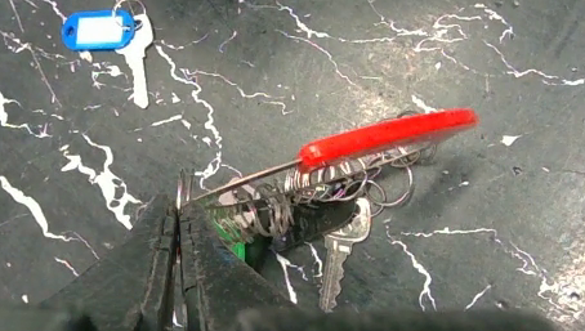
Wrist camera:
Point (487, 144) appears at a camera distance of twenty-five centimetres.
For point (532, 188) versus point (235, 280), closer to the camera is point (235, 280).
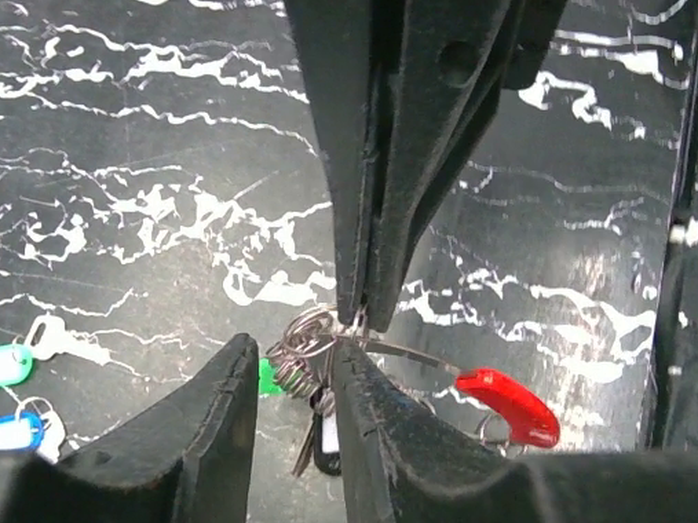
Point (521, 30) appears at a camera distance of fifteen centimetres.
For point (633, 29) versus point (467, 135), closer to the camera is point (467, 135).
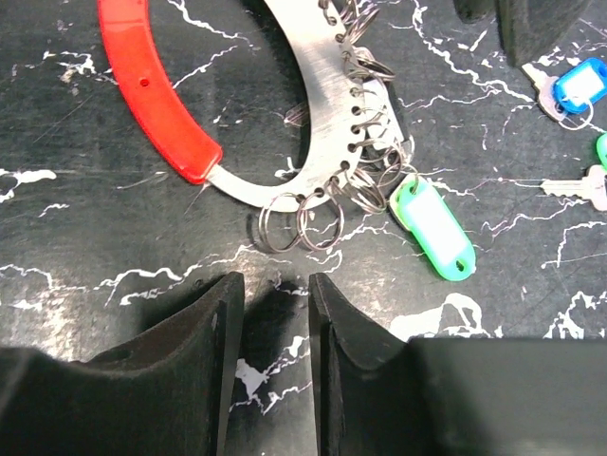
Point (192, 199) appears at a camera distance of fifteen centimetres.
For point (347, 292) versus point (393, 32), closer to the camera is point (347, 292).
